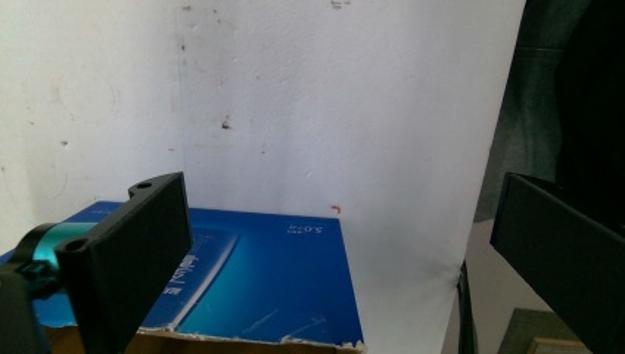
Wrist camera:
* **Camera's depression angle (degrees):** 72
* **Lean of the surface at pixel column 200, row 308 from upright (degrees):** 0
